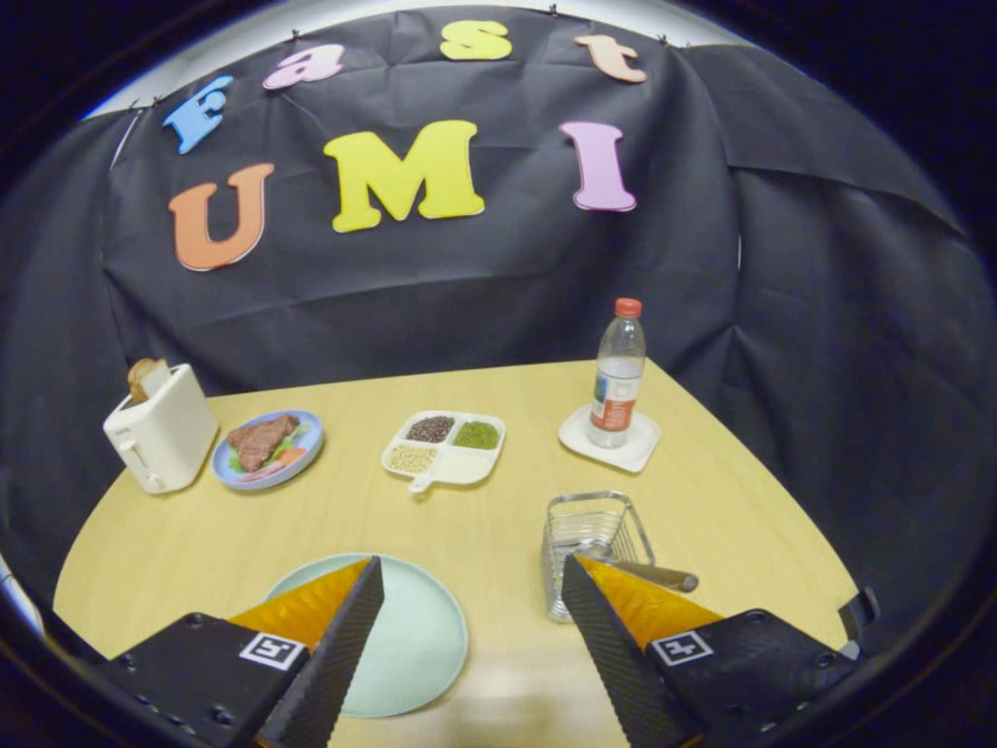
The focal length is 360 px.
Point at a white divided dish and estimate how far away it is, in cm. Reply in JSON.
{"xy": [446, 450], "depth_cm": 49.0}
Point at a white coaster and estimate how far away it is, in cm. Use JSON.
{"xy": [635, 453], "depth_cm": 47.3}
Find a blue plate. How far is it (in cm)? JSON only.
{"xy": [306, 440], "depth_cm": 51.6}
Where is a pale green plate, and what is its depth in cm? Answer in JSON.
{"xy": [421, 642], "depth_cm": 24.8}
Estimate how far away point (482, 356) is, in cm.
87.9
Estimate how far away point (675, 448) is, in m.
0.480
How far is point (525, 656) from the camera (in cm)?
24.0
